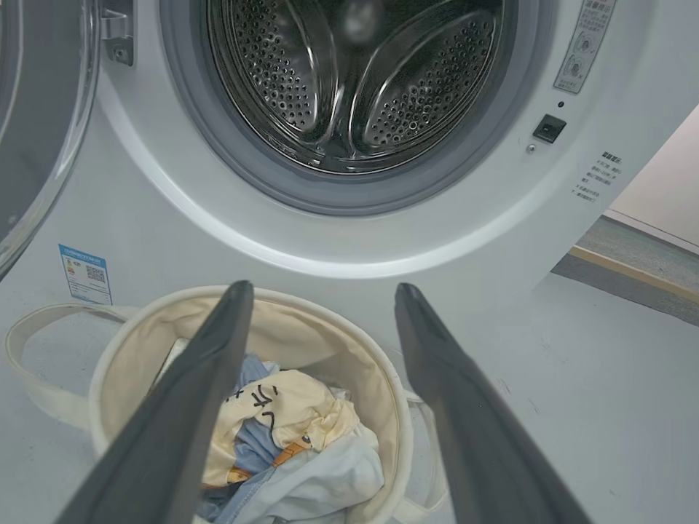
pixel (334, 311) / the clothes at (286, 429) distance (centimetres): 18.4
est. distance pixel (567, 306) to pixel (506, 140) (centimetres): 87.3
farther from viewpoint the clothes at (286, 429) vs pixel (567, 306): pixel (567, 306)
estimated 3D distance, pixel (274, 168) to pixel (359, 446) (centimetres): 29.5
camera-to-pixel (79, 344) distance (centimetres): 50.7
